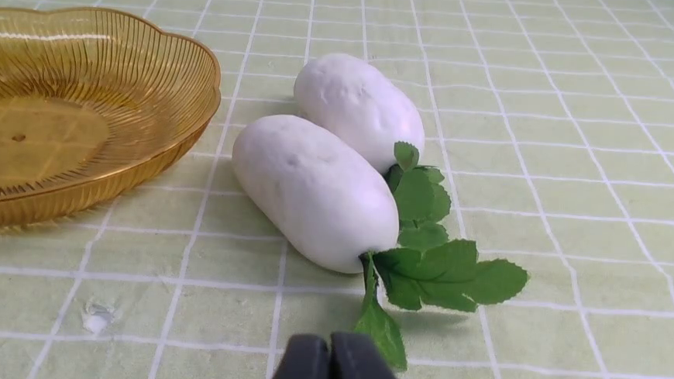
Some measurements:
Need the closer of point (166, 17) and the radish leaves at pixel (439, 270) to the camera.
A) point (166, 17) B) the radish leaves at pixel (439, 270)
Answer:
B
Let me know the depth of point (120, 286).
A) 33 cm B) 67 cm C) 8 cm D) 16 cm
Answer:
A
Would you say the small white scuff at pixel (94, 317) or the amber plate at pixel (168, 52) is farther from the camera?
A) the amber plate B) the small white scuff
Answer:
A
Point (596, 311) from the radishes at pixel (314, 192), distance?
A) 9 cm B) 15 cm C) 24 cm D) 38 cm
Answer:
B
